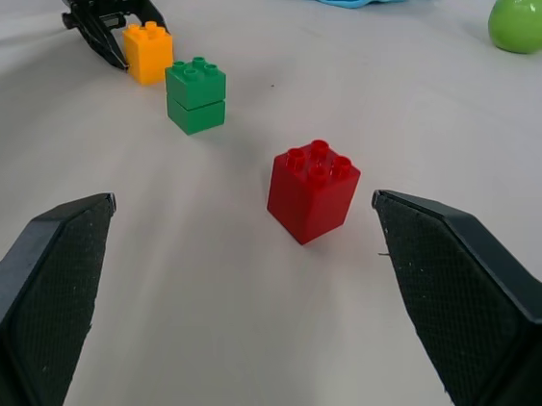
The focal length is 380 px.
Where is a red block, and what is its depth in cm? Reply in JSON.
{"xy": [314, 180], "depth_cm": 17.4}
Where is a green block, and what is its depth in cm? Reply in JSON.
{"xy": [196, 83], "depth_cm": 24.6}
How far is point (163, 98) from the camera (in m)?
0.305
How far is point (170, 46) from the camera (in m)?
0.312
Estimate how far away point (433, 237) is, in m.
0.077
